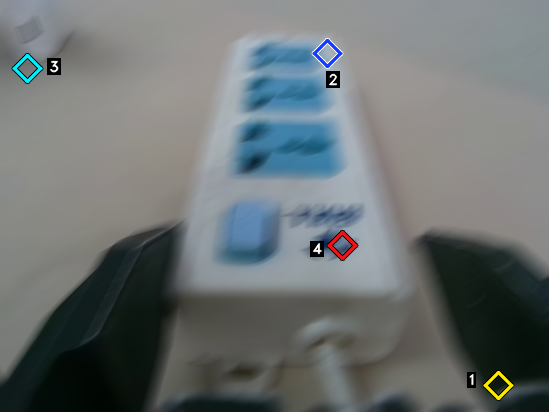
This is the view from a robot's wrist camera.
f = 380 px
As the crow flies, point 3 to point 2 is 203 mm.
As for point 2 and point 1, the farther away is point 2.
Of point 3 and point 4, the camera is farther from point 3.
